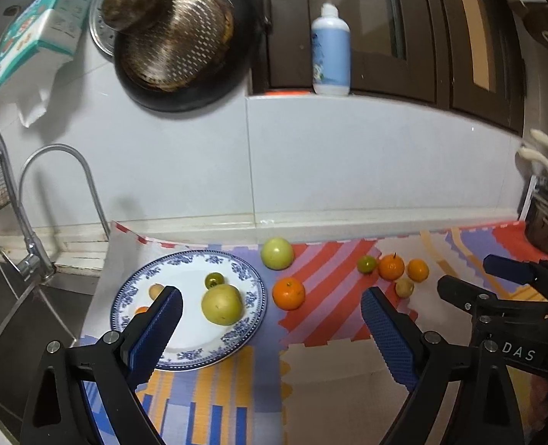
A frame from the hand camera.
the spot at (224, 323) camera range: 24.1 cm
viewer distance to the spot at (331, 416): 15.6 cm
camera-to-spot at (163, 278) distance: 32.5 cm
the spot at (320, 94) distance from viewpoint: 30.5 cm
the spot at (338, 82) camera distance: 29.3 cm
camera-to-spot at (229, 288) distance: 25.5 cm
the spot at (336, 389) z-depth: 18.1 cm
